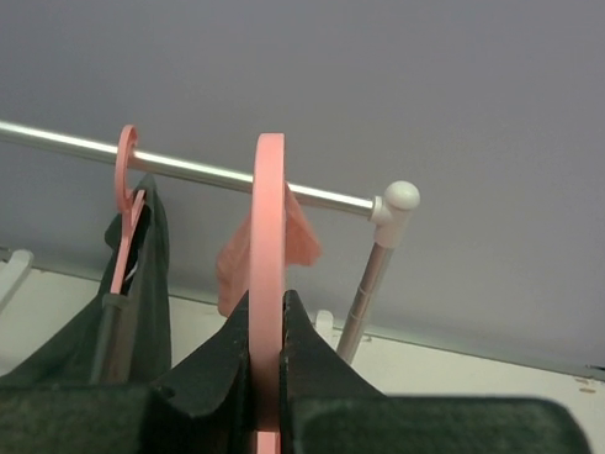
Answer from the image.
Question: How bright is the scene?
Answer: The lighting is rather dim, and the dark fabric shows little detail.

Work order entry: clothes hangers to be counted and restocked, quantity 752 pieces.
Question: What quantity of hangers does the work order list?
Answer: 752 pieces

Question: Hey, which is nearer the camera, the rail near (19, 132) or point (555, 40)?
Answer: the rail near (19, 132)

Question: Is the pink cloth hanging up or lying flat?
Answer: It is hanging up, draped over the metal bar.

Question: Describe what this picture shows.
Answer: A metal bar with white plastic fittings holds a pink cloth and a pink hanger with dark fabric, while another pink and dark object fills the foreground against a grey and white background.

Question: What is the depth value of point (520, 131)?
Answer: about 610mm

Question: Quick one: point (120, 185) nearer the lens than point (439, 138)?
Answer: yes

